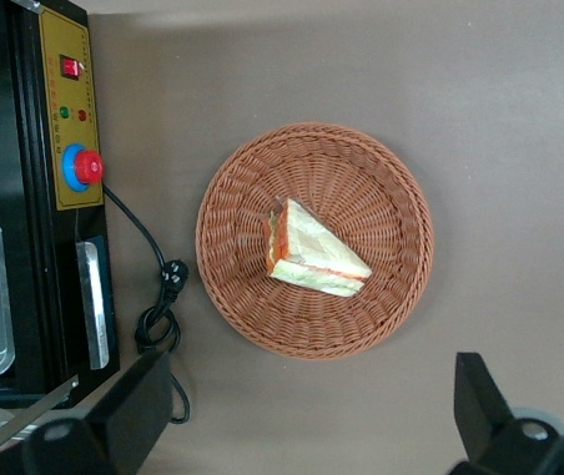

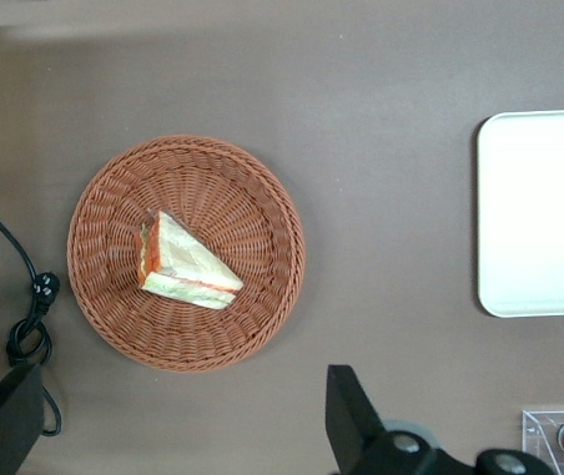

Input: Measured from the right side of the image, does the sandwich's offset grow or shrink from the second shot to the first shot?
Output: shrink
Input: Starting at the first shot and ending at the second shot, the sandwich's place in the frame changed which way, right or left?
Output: left
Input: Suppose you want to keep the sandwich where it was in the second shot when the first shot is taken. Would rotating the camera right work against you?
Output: no
